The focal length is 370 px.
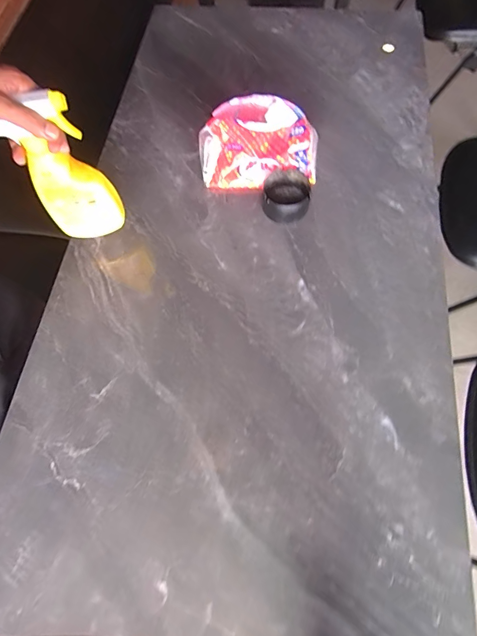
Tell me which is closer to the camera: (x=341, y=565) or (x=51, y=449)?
(x=341, y=565)

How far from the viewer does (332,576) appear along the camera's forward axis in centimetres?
44.5

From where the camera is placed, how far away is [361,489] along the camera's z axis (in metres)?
0.468

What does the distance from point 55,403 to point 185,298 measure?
0.229 m

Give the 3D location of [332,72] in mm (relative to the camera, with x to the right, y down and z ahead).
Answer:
(191, -505, 705)

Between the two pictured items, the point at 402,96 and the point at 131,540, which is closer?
the point at 131,540

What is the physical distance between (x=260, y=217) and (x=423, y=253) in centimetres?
26.5

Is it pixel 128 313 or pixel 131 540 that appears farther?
pixel 128 313

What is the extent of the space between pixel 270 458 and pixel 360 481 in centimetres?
11.3

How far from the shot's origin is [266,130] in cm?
58.5

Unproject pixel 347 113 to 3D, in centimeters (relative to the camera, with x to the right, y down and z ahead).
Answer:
(20.7, -39.5, 66.5)

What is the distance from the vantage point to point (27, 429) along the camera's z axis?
1.702 ft

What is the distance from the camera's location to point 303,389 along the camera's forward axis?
0.511 metres

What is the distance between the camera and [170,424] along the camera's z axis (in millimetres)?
508

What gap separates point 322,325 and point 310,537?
0.264 metres

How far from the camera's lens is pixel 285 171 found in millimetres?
581

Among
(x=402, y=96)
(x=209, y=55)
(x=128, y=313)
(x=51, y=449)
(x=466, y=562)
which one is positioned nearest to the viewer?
(x=466, y=562)

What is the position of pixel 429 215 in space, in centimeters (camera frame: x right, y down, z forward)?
(31.1, -17.1, 58.0)

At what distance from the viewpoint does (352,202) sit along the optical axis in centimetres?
60.1

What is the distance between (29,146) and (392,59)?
0.725 m

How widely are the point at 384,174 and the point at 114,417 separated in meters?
0.578

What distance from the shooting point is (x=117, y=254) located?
0.607m

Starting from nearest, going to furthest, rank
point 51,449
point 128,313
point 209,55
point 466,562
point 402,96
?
point 466,562, point 51,449, point 128,313, point 402,96, point 209,55
